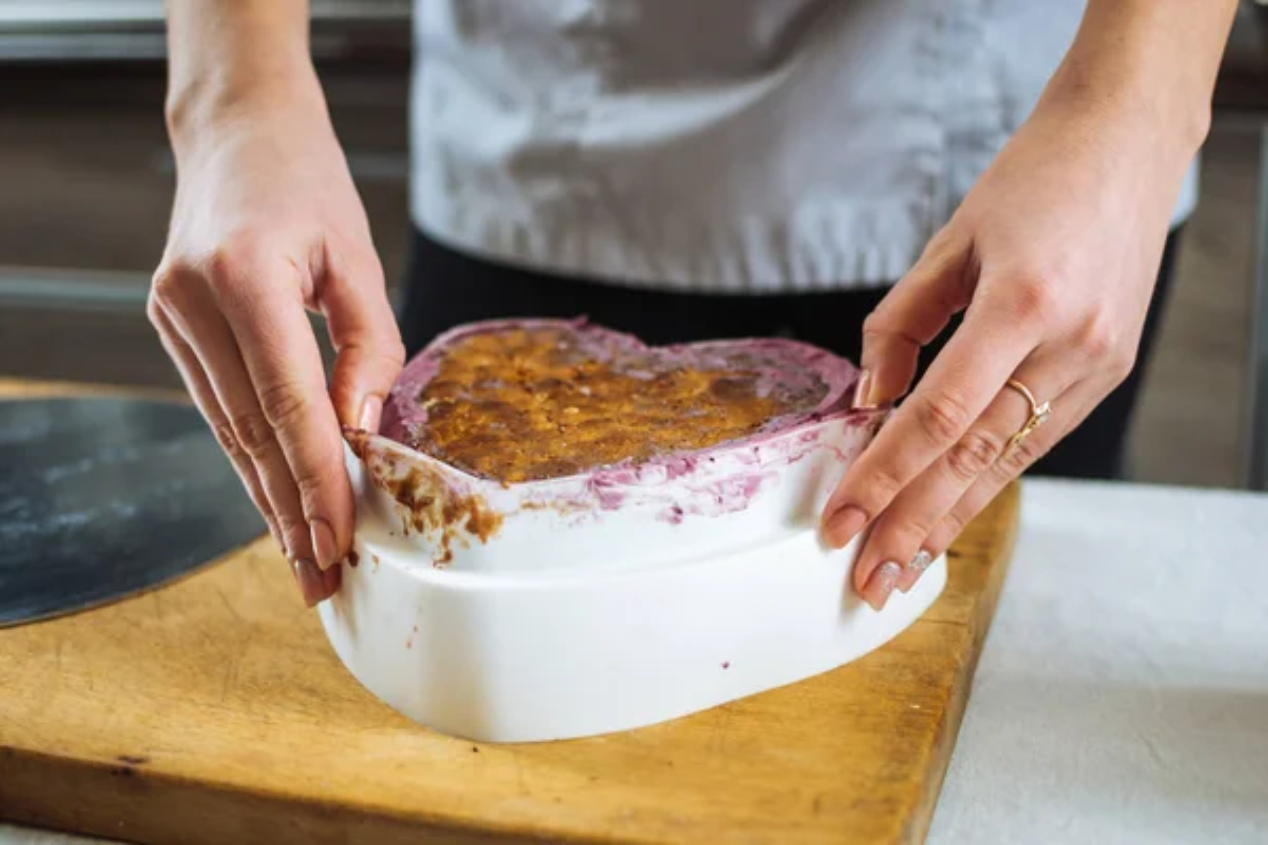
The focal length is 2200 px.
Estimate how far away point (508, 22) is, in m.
0.923
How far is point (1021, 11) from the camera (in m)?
0.875
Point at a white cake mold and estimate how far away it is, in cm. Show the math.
Position in the image: (603, 584)
Endpoints: (320, 613), (941, 558)
Apparent span = sqrt((941 - 320)^2 + (613 - 558)^2) = 623 px
True span: about 20.0 cm
Distance from the camera = focal length * true span / apparent span = 2200 * 20.0 / 623 = 70.6 cm
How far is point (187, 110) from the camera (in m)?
0.818
